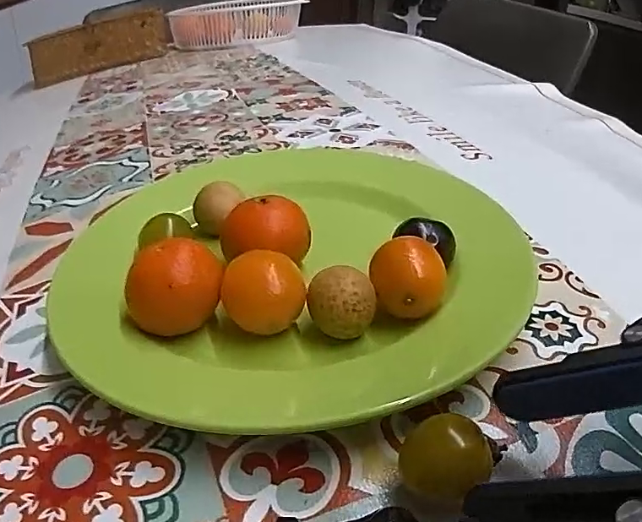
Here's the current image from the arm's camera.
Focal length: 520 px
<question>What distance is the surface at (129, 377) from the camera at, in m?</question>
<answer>About 0.166 m</answer>
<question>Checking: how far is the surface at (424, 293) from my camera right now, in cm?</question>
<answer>About 19.2 cm</answer>
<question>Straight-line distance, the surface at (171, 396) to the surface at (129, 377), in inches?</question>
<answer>About 0.8 in</answer>
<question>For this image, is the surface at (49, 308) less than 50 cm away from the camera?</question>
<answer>Yes</answer>
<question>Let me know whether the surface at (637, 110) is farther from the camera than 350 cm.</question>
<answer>No</answer>
